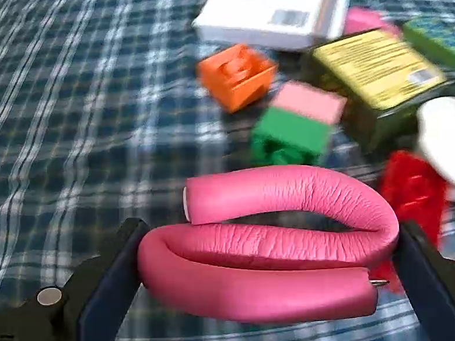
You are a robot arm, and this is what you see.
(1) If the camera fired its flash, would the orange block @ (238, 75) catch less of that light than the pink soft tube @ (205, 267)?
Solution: Yes.
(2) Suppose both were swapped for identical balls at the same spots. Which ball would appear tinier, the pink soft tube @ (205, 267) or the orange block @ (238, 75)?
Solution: The orange block.
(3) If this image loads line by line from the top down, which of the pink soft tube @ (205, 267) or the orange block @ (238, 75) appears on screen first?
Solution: The orange block.
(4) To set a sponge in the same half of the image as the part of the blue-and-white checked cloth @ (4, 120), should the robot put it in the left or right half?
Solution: Left.
